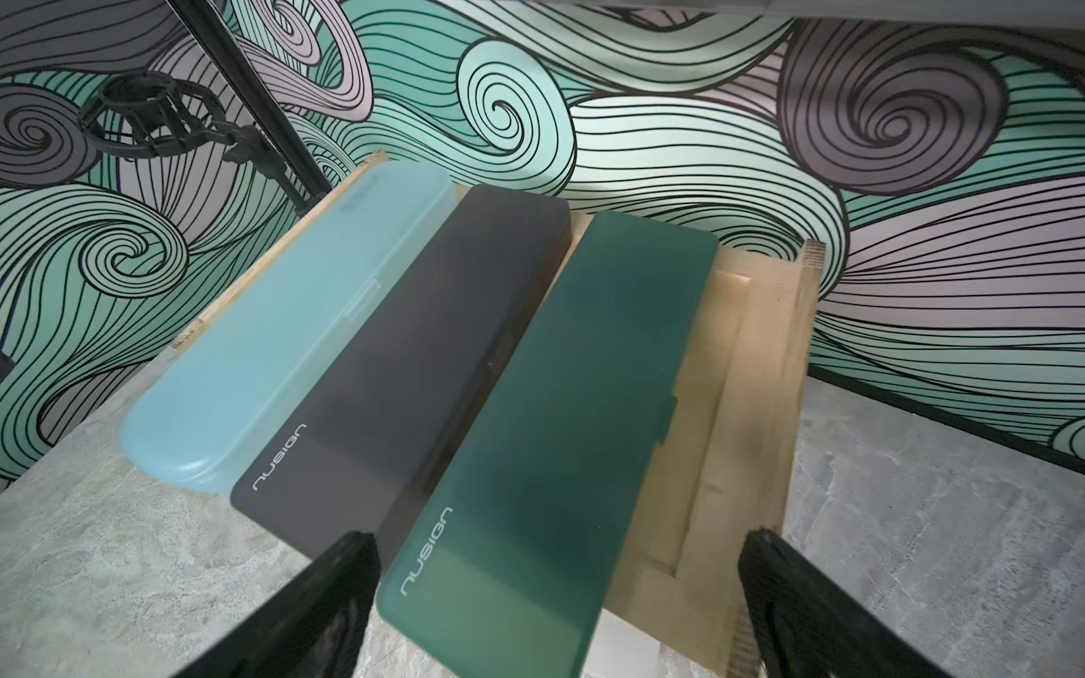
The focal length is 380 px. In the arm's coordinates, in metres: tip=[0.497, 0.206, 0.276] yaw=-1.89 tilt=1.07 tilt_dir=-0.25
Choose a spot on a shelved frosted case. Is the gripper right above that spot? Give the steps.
Shelved frosted case: at (491, 591)
Going straight down, the gripper lands at: (569, 572)
Offset right in the image ≈ -0.028 m
Offset up in the image ≈ -0.006 m
Image right, in the arm's axes = (cos(yaw), sin(yaw)) = (cos(-1.89), sin(-1.89)) = (-0.314, -0.949)
Image up, in the arm's axes = (-sin(yaw), cos(yaw)) = (0.949, -0.314)
Move = offset right × image right + offset up × image up = -0.028 × (-0.314, -0.949) + (-0.006) × (0.949, -0.314) = (0.003, 0.028) m
Goal = tip + move = (0.497, 0.206) + (0.003, 0.028) = (0.500, 0.234) m
Length of the move = √(0.003² + 0.028²) = 0.028 m
Lined up (within 0.02 m)? 0.028 ≥ 0.02, so no
